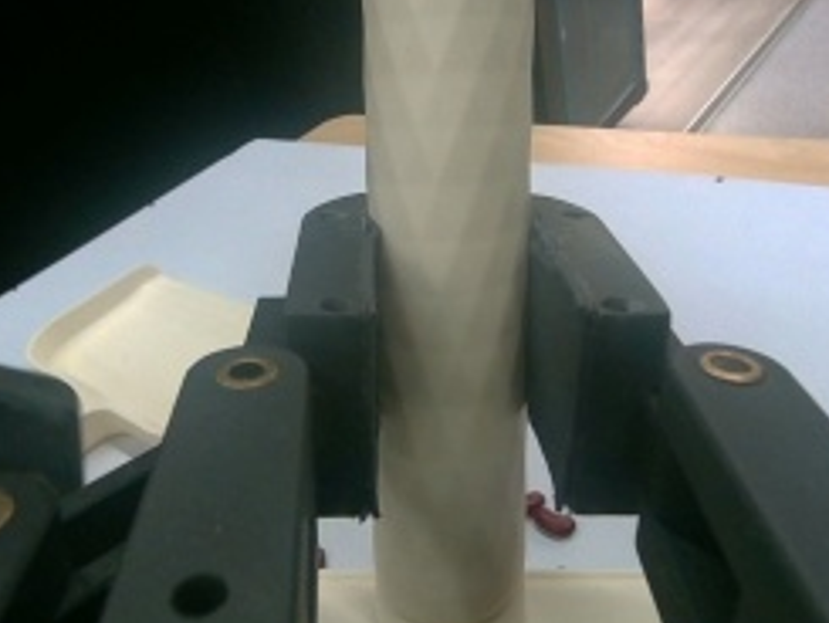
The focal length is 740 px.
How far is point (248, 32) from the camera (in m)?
1.37
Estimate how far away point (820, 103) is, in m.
1.97
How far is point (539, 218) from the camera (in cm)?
9.7
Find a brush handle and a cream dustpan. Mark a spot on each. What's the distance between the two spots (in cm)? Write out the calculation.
Brush handle: at (444, 198), depth ≈ 8.7 cm
Cream dustpan: at (133, 330), depth ≈ 42.7 cm
Offset across the image ≈ 16.3 cm
Depth offset = 42.7 - 8.7 = 34.0 cm
Straight-line distance = sqrt(offset across the image^2 + depth offset^2) = sqrt(16.3^2 + 34.0^2) = 37.7 cm
